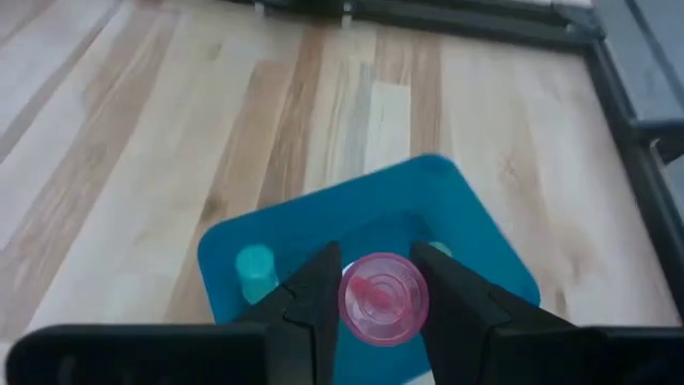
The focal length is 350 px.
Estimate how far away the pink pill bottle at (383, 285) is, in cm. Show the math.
True size ≈ 2.1 cm
Opposite edges: (383, 252), (383, 345)
Apparent size = 345 − 252 = 93 px
Distance from the camera = focal length × true size / apparent size = 350 × 2.1 / 93 = 7.9 cm
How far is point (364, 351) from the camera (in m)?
0.242
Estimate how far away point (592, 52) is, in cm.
43.4
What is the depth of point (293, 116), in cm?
34.6
